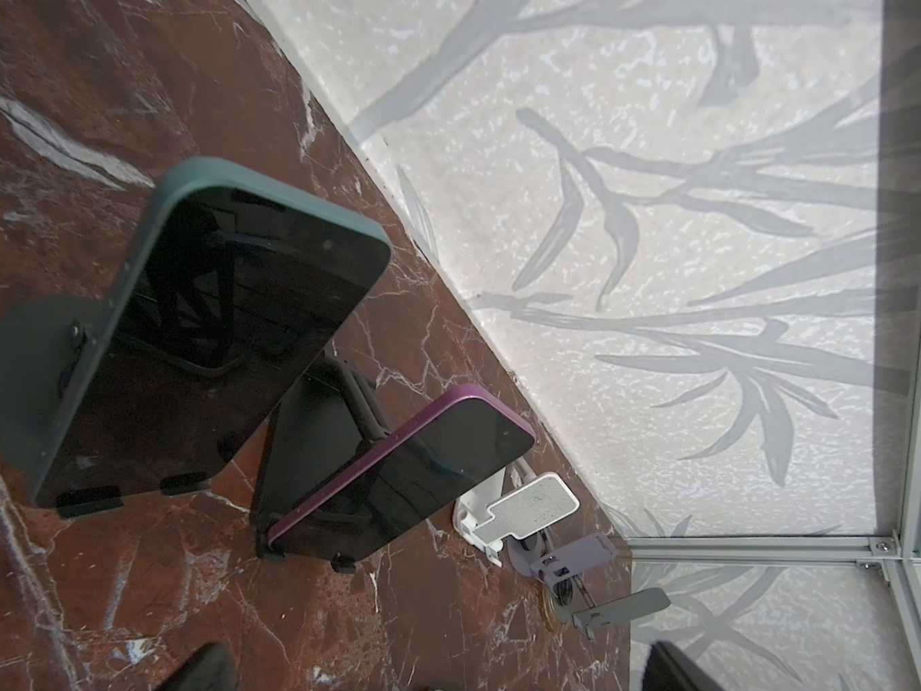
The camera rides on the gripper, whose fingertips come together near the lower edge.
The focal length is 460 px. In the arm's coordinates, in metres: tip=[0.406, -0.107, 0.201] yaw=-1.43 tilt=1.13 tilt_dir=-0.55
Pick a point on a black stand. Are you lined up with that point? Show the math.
Black stand: at (310, 428)
Where the gripper would land if lowered straight down: (85, 617)
Gap right in the image: about 0.105 m
Gap up in the image: about 0.100 m
Image right, in the arm's axes = (cos(yaw), sin(yaw)) = (cos(-1.43), sin(-1.43)) = (0.140, -0.990)
Image up, in the arm's axes = (-sin(yaw), cos(yaw)) = (0.990, 0.140)
Move = gap right * image right + gap up * image up = 0.105 * (0.140, -0.990) + 0.100 * (0.990, 0.140) = (0.114, -0.090) m
Target = tip + move = (0.406, -0.107) + (0.114, -0.090) = (0.520, -0.197) m
Length of the move = sqrt(0.114^2 + (-0.090)^2) = 0.145 m
Lined up (within 0.02 m)? 0.145 >= 0.02, so no
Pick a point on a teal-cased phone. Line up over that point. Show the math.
Teal-cased phone: at (204, 340)
Where the gripper would land if lowered straight down: (85, 617)
Gap right in the image: about -0.024 m (as if seen from straight overhead; perspective puts the point's pixel right of the landing spot)
Gap up in the image: about 0.080 m
Image right, in the arm's axes = (cos(yaw), sin(yaw)) = (cos(-1.43), sin(-1.43)) = (0.140, -0.990)
Image up, in the arm's axes = (-sin(yaw), cos(yaw)) = (0.990, 0.140)
Move = gap right * image right + gap up * image up = -0.024 * (0.140, -0.990) + 0.080 * (0.990, 0.140) = (0.076, 0.035) m
Target = tip + move = (0.406, -0.107) + (0.076, 0.035) = (0.482, -0.072) m
Length of the move = sqrt(0.076^2 + 0.035^2) = 0.084 m
Lined up before moving (within 0.02 m)? 0.084 >= 0.02, so no
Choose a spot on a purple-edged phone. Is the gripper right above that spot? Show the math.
Purple-edged phone: at (395, 481)
Where the gripper would land if lowered straight down: (85, 617)
Gap right in the image: about 0.093 m
Gap up in the image: about 0.058 m
Image right, in the arm's axes = (cos(yaw), sin(yaw)) = (cos(-1.43), sin(-1.43)) = (0.140, -0.990)
Image up, in the arm's axes = (-sin(yaw), cos(yaw)) = (0.990, 0.140)
Move = gap right * image right + gap up * image up = 0.093 * (0.140, -0.990) + 0.058 * (0.990, 0.140) = (0.070, -0.084) m
Target = tip + move = (0.406, -0.107) + (0.070, -0.084) = (0.476, -0.191) m
Length of the move = sqrt(0.070^2 + (-0.084)^2) = 0.109 m
Lined up (within 0.02 m)? 0.109 >= 0.02, so no
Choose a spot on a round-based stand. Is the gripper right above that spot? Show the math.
Round-based stand: at (17, 383)
Where the gripper would land if lowered straight down: (85, 617)
Gap right in the image: about -0.042 m
Gap up in the image: about 0.090 m
Image right, in the arm's axes = (cos(yaw), sin(yaw)) = (cos(-1.43), sin(-1.43)) = (0.140, -0.990)
Image up, in the arm's axes = (-sin(yaw), cos(yaw)) = (0.990, 0.140)
Move = gap right * image right + gap up * image up = -0.042 * (0.140, -0.990) + 0.090 * (0.990, 0.140) = (0.083, 0.054) m
Target = tip + move = (0.406, -0.107) + (0.083, 0.054) = (0.489, -0.053) m
Length of the move = sqrt(0.083^2 + 0.054^2) = 0.099 m
Lined up (within 0.02 m)? 0.099 >= 0.02, so no
